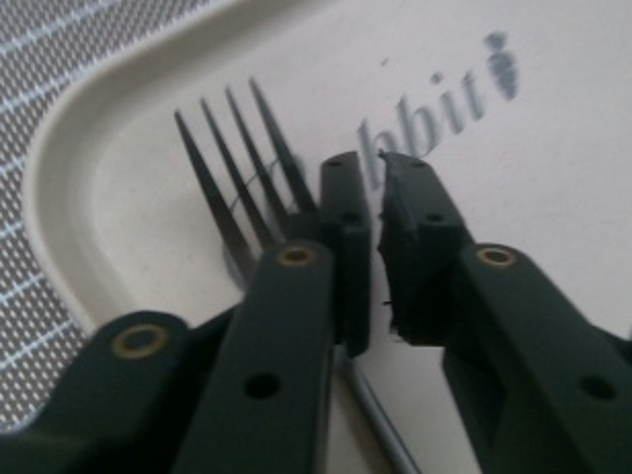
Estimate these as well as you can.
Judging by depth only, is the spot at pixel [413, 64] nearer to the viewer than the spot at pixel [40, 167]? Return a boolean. false
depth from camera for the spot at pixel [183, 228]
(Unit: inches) 4.3 inches
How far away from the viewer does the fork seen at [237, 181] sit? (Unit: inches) 4.4 inches
